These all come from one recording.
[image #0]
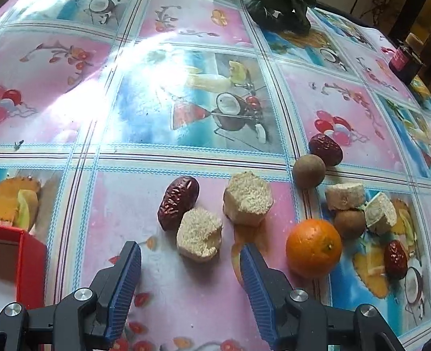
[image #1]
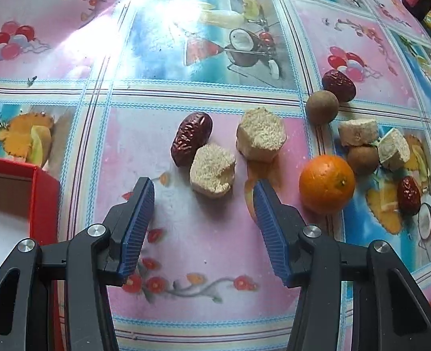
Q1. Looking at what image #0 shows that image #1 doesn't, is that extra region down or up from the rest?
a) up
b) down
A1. a)

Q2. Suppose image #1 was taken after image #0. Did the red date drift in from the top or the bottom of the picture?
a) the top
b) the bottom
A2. b)

